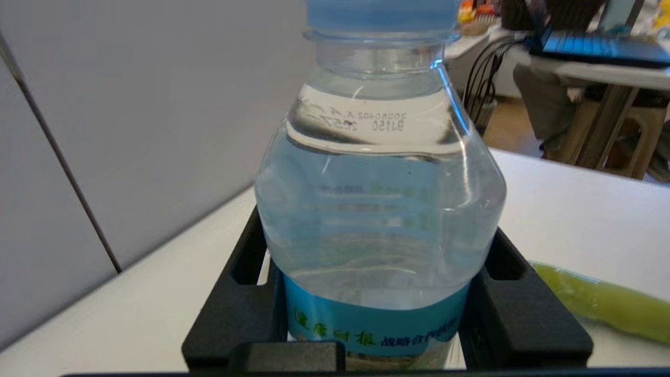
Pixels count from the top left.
From the viewpoint of this photo, the point at column 560, row 120 is 64.2 inches away.
The point at column 57, row 249 has a depth from the camera of 9.4 inches.
Looking through the camera, the point at column 157, row 206 is about 11.6 inches away.
The z-distance from the camera to the point at column 484, row 57 is 43.2 inches.
Seen from the camera, of the point at column 160, row 310 and the point at column 40, row 109 the further one is the point at column 160, row 310.
